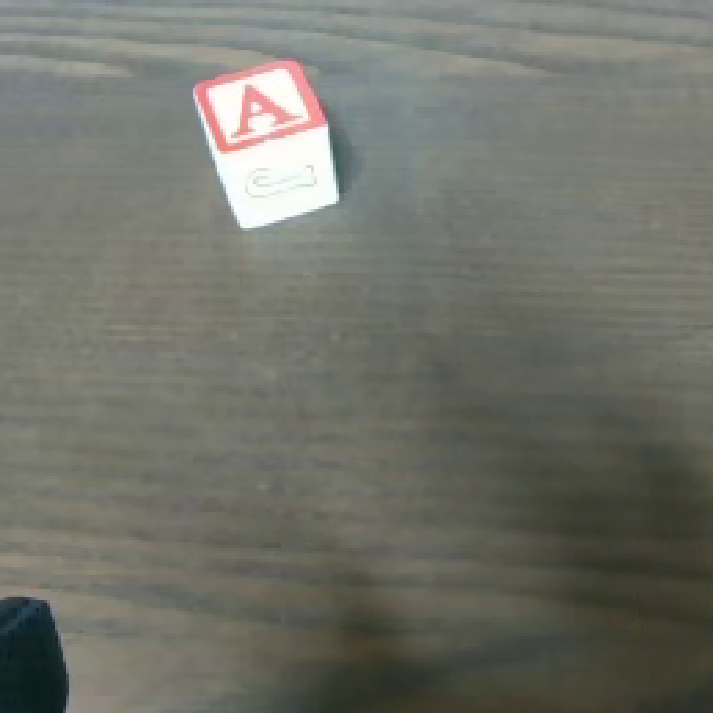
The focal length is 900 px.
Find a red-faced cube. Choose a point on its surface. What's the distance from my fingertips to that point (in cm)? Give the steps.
Where the fingertips would meet: at (454, 651), depth ≈ 9.5 cm
Red-faced cube: at (265, 122), depth ≈ 23.6 cm
Ahead = object depth - fingertip depth = 23.6 - 9.5 = 14.1 cm
Right of the fingertips ≈ -5.1 cm
Down from the fingertips ≈ -9.0 cm
Distance = √(ahead² + right² + down²) = √(14.1² + (-5.1)² + (-9.0)²) = 17.5 cm
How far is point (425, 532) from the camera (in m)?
0.205
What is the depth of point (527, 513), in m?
0.208
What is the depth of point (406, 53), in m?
0.297
